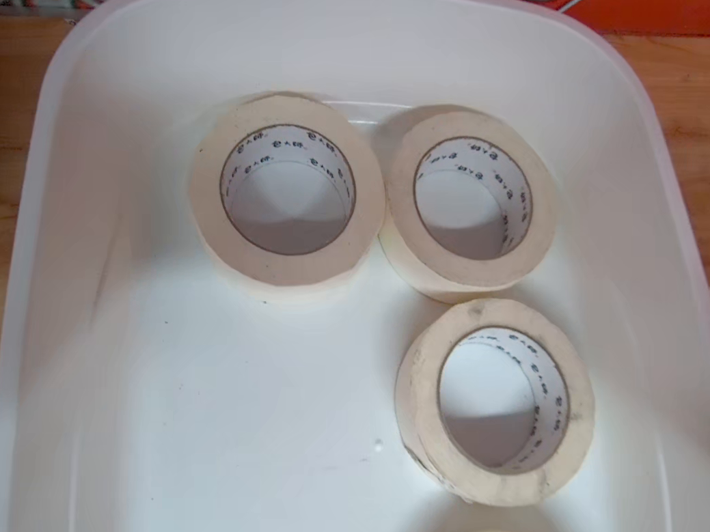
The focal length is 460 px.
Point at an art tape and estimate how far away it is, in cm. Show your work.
Pixel: (495, 324)
Endpoints: (424, 331), (570, 477)
Apparent size = sqrt((570 - 424)**2 + (477 - 331)**2) = 206 px
Actual size ~ 11.4 cm
Depth = focal length * actual size / apparent size = 460 * 11.4 / 206 = 25.5 cm
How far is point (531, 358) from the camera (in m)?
0.293
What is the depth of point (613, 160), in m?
0.289
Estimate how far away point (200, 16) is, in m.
0.247
